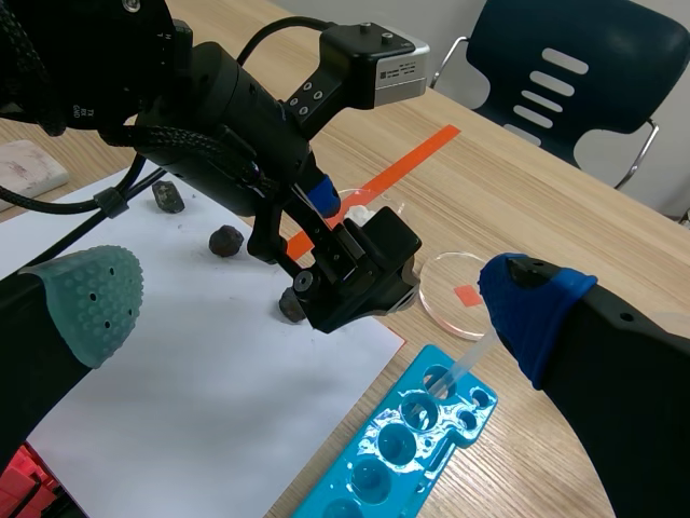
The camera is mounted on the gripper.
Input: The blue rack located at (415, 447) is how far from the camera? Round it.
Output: 10 in
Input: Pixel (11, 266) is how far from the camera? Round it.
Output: 12 in
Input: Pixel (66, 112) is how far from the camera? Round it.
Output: 5 in
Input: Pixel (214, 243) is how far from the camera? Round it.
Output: 14 in
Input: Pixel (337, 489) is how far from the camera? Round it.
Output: 10 in
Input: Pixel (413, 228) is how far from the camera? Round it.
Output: 17 in
